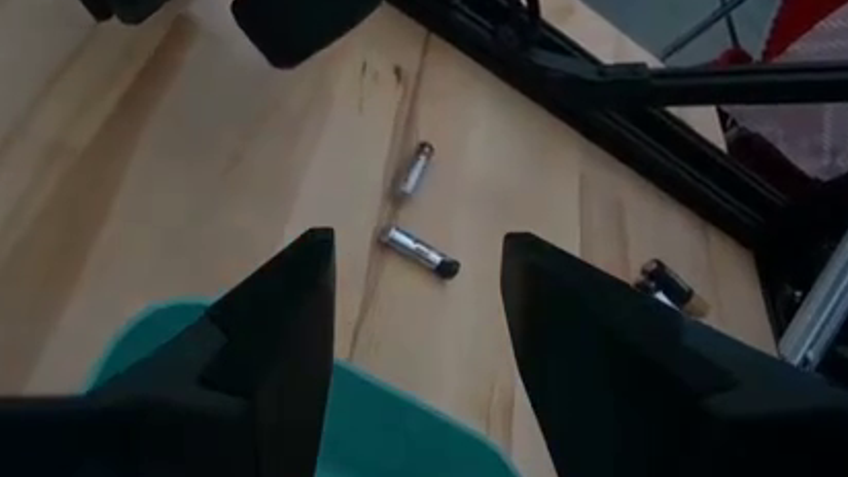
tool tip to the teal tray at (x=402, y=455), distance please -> 167 millimetres
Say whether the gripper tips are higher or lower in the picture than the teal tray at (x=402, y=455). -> higher
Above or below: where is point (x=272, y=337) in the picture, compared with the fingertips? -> below
